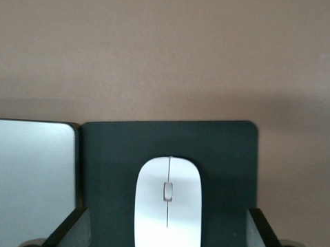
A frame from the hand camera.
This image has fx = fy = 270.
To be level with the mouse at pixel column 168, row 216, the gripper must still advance 7 cm.
